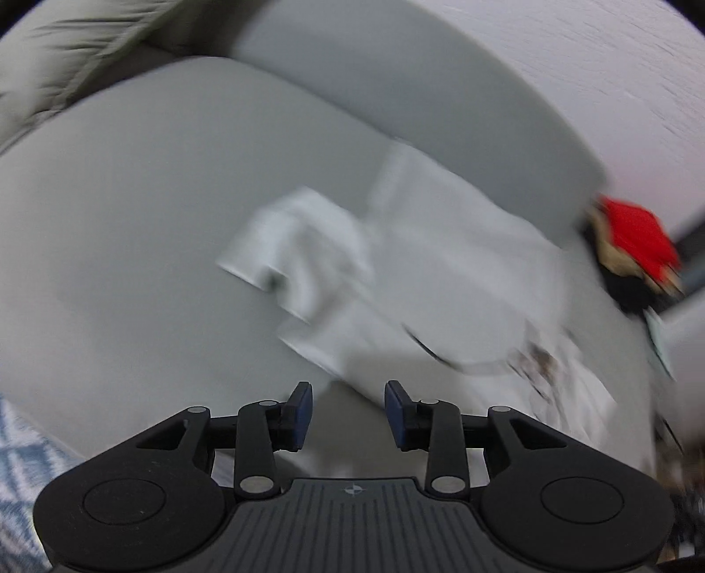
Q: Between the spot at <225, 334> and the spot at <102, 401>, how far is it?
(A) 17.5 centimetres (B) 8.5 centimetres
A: (B) 8.5 centimetres
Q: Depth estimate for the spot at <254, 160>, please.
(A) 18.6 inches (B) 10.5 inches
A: (B) 10.5 inches
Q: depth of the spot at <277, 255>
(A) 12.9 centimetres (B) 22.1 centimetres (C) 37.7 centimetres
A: (B) 22.1 centimetres
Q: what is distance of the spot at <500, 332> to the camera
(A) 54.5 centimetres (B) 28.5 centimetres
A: (B) 28.5 centimetres
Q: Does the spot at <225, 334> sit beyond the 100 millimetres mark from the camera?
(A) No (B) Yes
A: (B) Yes
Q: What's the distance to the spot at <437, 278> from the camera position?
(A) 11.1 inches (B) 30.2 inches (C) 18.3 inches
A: (A) 11.1 inches
